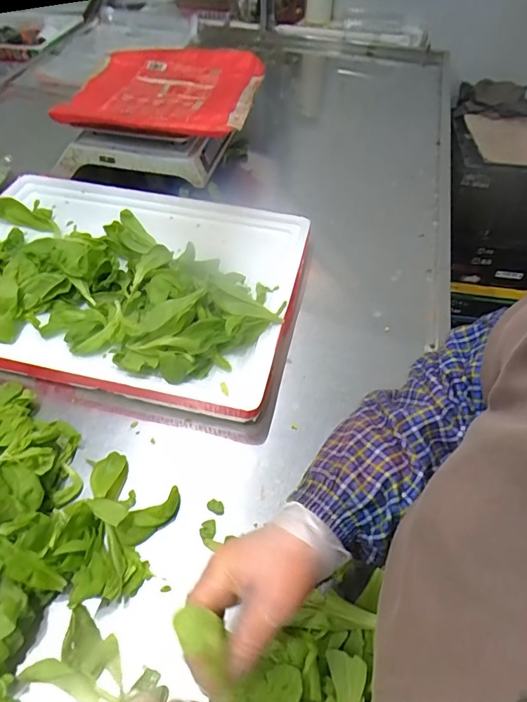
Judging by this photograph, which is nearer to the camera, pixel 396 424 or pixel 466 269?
pixel 396 424

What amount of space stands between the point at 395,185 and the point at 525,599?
89.5 centimetres

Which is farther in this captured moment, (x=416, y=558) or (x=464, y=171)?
(x=464, y=171)

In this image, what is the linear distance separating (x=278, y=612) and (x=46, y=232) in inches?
27.08

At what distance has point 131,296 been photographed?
23.86 inches

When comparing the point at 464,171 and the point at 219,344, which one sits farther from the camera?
the point at 464,171

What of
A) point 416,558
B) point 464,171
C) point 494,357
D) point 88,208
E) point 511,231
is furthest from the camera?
point 511,231

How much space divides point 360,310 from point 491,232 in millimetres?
1025

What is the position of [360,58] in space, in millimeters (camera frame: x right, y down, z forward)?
(285, -862, 1337)

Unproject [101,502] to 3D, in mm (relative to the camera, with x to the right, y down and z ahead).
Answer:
(-164, 154, 461)

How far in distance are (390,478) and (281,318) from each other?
31.8 cm

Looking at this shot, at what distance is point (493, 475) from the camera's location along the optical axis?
223 millimetres

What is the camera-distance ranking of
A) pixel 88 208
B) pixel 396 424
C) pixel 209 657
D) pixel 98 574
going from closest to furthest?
pixel 209 657
pixel 396 424
pixel 98 574
pixel 88 208

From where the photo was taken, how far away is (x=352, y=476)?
1.102ft

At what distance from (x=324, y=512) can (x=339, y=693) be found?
0.164 m

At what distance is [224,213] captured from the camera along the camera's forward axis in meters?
0.766

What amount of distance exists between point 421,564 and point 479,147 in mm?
1527

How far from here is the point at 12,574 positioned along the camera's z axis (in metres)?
0.395

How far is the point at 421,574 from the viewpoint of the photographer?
238 mm

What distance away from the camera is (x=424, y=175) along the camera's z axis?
927mm

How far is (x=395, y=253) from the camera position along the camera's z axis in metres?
0.782

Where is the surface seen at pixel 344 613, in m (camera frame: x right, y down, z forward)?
(0.073, 0.236, 0.408)

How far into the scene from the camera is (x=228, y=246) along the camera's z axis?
2.660ft
